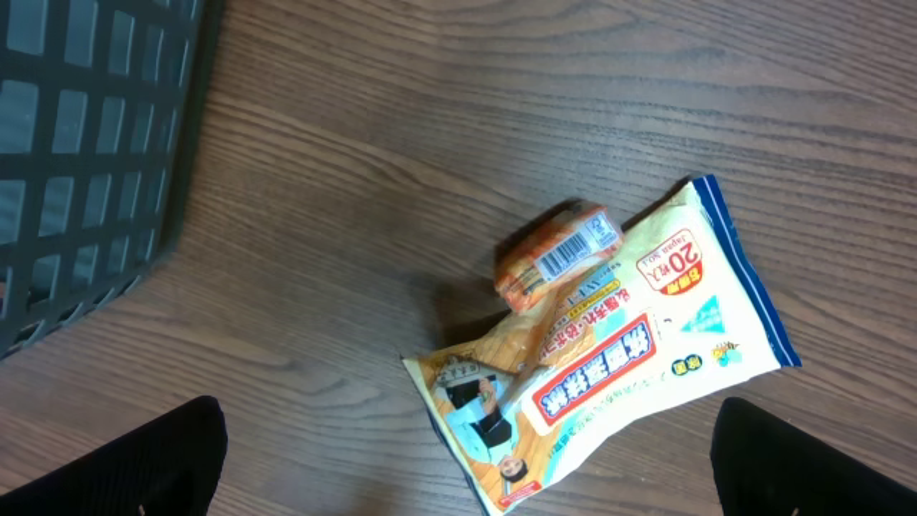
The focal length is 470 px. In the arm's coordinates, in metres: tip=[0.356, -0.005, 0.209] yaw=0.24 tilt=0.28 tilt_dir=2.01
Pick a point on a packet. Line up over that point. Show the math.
Packet: at (651, 330)
Going straight down, the gripper lands at: (478, 252)
Error right in the image ~ 0.106 m
Error up in the image ~ -0.040 m
Image right, in the arm's axes = (cos(yaw), sin(yaw)) = (cos(0.24), sin(0.24)) = (0.971, 0.238)
Image up, in the arm's axes = (-sin(yaw), cos(yaw)) = (-0.238, 0.971)
Move = error right * image right + error up * image up = 0.106 * (0.971, 0.238) + (-0.040) * (-0.238, 0.971) = (0.112, -0.014) m
New position = tip + move = (0.356, -0.005) + (0.112, -0.014) = (0.468, -0.019) m
Distance to move = sqrt(0.112**2 + (-0.014)**2) = 0.113 m
Lined up to begin with (within 0.02 m)? 0.113 >= 0.02, so no
